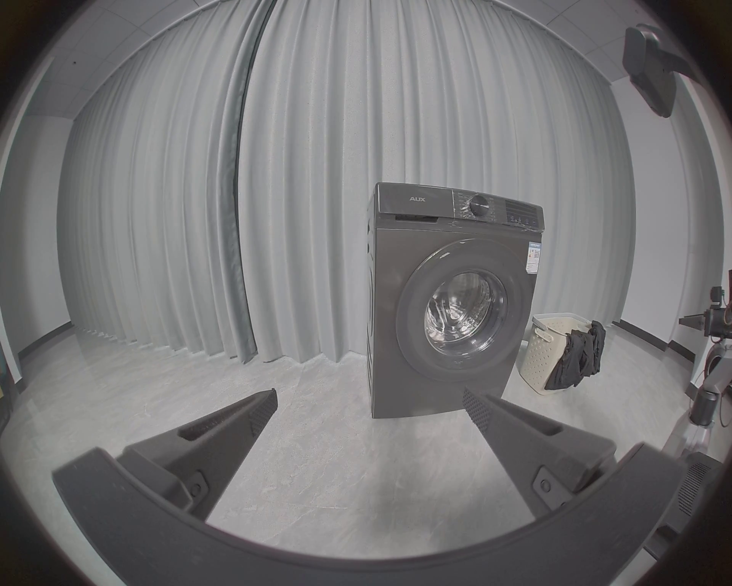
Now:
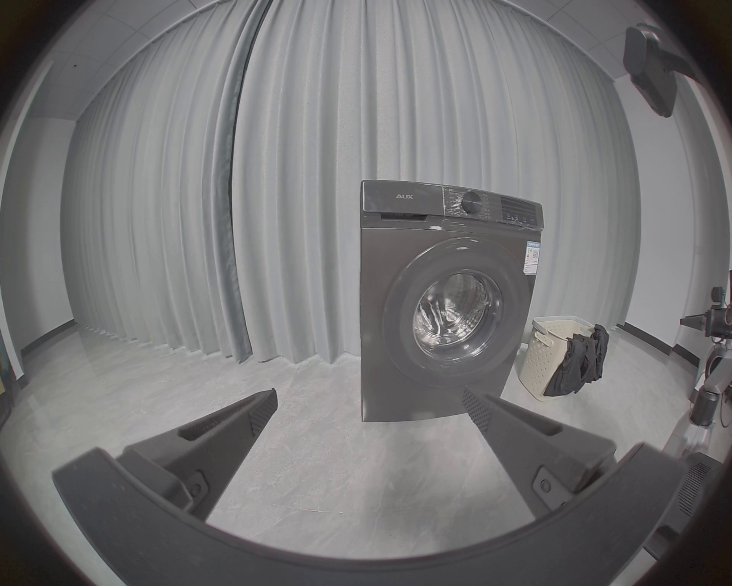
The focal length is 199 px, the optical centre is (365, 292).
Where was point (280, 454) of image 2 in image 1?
[292, 453]
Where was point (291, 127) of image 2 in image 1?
[297, 128]
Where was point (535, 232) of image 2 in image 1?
[536, 234]
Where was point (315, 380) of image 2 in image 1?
[322, 379]
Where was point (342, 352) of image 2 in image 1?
[347, 351]
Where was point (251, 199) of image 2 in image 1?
[257, 199]
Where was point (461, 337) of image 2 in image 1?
[466, 334]
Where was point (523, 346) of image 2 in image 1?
[523, 343]
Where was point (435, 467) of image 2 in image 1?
[445, 459]
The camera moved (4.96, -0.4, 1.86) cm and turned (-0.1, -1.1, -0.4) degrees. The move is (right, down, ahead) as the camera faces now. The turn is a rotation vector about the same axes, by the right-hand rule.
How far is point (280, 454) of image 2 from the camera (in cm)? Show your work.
Match in image 1: (292, 453)
Lens distortion: too large to triangulate
Depth by eye ~ 54.8 cm
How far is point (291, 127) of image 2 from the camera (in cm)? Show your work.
Match in image 1: (297, 128)
Lens distortion: too large to triangulate
Depth by eye ~ 76.3 cm
